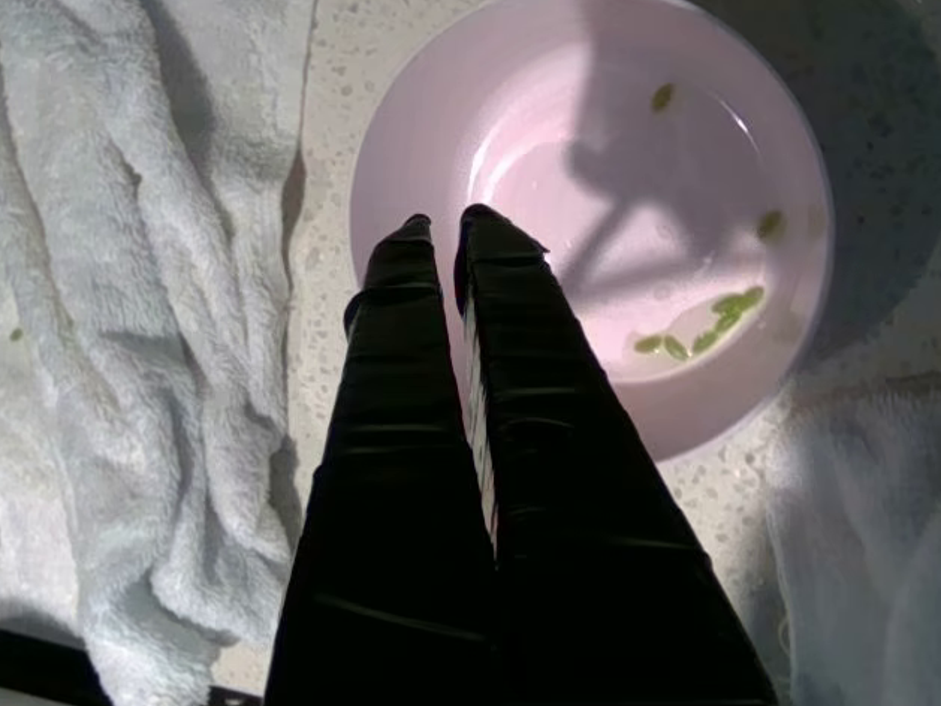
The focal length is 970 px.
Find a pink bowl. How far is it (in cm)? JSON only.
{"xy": [585, 111], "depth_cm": 26.6}
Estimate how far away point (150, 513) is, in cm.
31.1
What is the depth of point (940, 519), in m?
0.220
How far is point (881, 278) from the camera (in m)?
0.244
